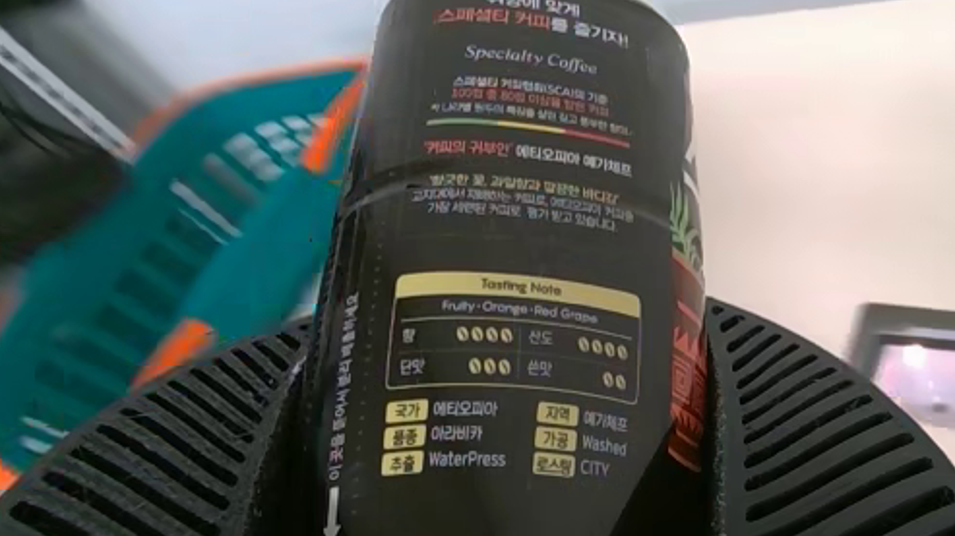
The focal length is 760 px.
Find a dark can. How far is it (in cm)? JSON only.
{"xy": [502, 484], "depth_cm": 8.6}
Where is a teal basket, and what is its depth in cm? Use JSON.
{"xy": [252, 262], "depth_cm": 48.4}
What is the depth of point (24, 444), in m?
0.56
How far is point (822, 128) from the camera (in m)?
0.39
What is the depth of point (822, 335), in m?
0.33
